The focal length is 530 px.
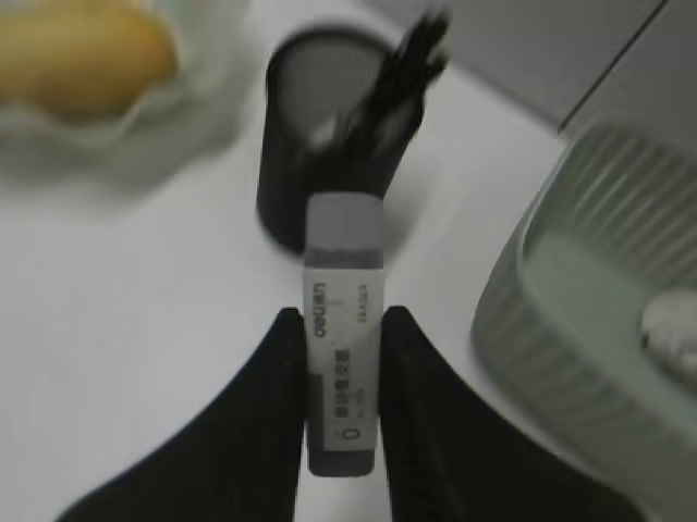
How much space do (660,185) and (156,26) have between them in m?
0.32

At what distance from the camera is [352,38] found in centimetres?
29.1

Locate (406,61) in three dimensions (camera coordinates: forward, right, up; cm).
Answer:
(24.2, 2.5, 8.1)

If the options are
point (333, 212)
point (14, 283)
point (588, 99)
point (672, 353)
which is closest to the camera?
point (333, 212)

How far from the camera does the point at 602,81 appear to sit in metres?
0.39

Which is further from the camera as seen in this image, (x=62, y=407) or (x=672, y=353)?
(x=672, y=353)

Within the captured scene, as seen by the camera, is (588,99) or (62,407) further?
(588,99)

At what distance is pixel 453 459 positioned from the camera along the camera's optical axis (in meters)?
0.07

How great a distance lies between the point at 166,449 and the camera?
70mm

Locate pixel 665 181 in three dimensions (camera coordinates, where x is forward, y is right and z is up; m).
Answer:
(0.320, 0.187, 0.036)

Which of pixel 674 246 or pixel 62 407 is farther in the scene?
pixel 674 246

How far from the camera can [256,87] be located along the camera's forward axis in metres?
0.37

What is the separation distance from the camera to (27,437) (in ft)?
0.83

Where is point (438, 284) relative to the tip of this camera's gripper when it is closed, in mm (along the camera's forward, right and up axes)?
(215, 56, -2)

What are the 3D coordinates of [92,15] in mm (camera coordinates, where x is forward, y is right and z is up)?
(301, -145, 126)

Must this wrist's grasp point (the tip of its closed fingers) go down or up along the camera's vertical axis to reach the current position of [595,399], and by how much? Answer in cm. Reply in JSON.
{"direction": "down", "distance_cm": 4.7}

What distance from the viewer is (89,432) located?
26.1cm

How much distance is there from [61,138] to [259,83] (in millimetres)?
131

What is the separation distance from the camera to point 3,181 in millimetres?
307

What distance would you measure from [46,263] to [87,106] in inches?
3.54

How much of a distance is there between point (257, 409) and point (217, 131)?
29.8cm

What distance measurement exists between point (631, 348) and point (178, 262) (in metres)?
0.28

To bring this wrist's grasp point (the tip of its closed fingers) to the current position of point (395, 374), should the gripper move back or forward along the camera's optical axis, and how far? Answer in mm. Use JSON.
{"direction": "back", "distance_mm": 27}

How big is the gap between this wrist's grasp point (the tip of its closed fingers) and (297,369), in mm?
26

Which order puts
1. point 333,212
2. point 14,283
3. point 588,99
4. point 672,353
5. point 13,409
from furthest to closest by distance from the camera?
point 588,99, point 672,353, point 14,283, point 13,409, point 333,212

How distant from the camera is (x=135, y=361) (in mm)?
279

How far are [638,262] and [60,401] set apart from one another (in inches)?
13.86
